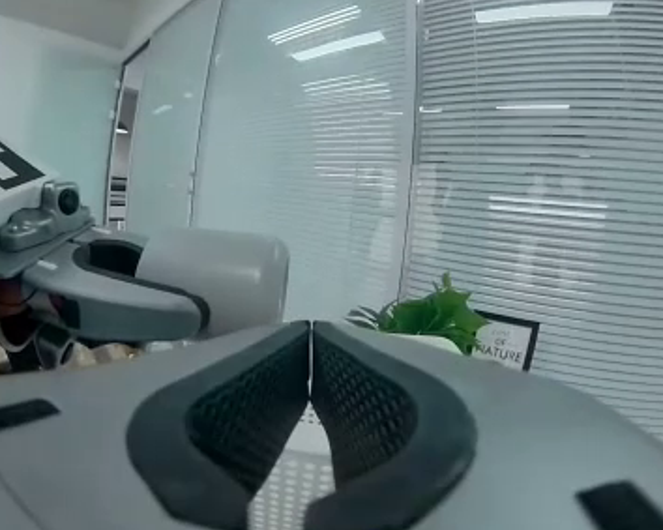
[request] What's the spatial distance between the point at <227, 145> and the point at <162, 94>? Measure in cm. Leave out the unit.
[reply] 103.1
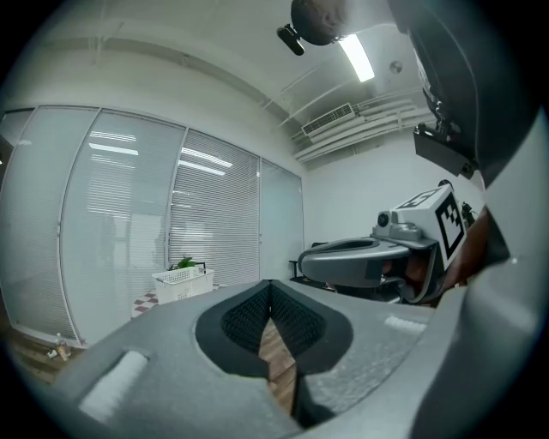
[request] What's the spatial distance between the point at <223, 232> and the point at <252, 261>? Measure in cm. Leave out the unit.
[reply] 54.1
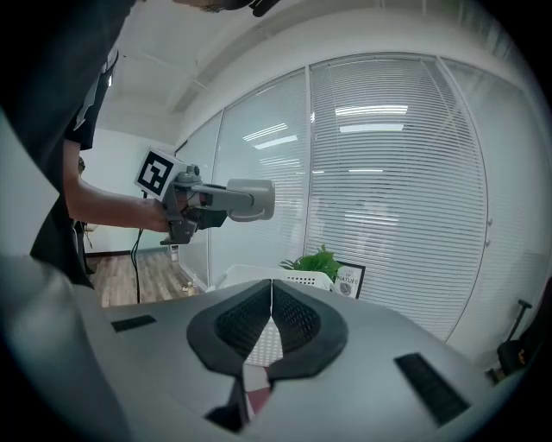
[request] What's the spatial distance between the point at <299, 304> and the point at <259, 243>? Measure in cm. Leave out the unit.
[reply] 96.0
